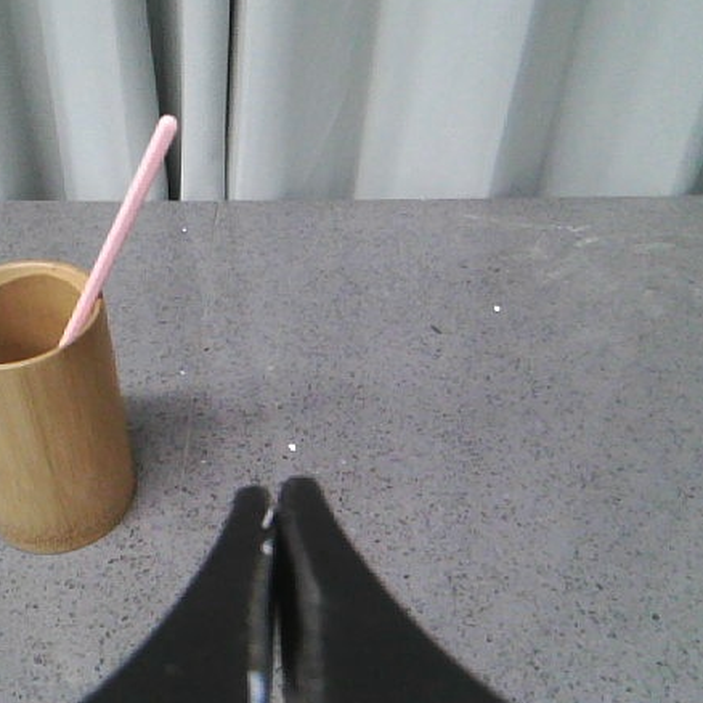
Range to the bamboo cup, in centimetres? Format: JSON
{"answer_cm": 34.8}
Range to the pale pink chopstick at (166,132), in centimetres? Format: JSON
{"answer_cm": 33.2}
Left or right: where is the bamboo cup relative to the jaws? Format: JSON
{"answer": "left"}
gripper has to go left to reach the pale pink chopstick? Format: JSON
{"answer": true}
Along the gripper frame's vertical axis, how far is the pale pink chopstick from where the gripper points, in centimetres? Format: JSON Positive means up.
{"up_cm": 3.1}
